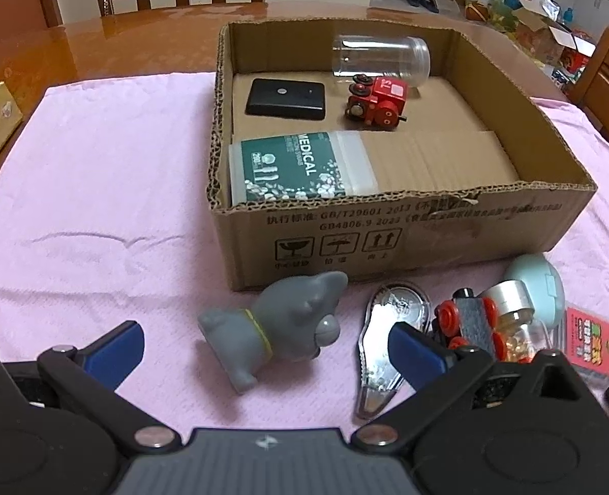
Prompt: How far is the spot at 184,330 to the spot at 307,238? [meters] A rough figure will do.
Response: approx 0.09 m

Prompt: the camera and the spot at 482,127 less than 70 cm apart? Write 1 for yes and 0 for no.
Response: 1

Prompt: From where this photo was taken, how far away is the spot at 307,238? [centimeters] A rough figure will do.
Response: It's roughly 19 cm from the lens.

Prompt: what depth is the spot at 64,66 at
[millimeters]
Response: Maybe 384 mm.

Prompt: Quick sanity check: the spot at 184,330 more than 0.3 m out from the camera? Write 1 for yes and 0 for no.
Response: 0

